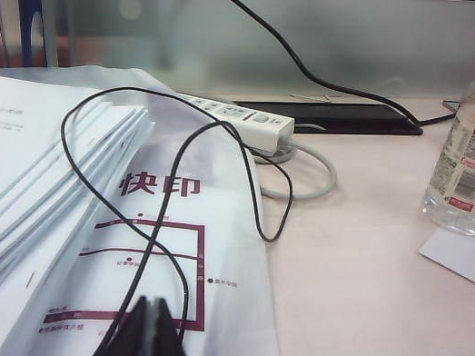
Input: Tell me whether the white power strip sits left of the fingers. (yes/no)
Output: No
Input: How far does the bottle at (450, 196) sit to either side of the jaws, in centimetres?
Output: Right 24.3 cm
Input: Looking down the gripper's axis, how far ahead of the tips is the bottle at (450, 196), in centimetres?
Output: 24.4 cm
Input: Along the approach direction, how far must the gripper still advance to reach the white power strip, in centimetres?
Output: 35.8 cm
